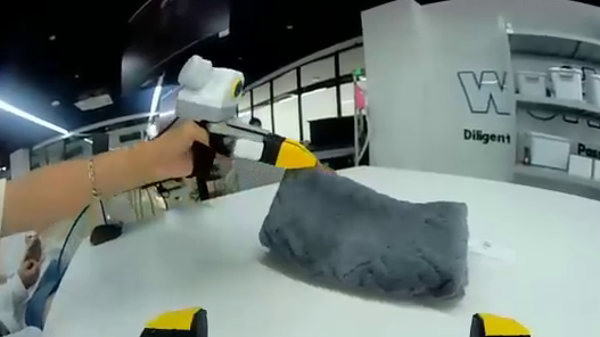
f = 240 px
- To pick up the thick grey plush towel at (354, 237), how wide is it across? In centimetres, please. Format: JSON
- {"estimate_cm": 10.9}
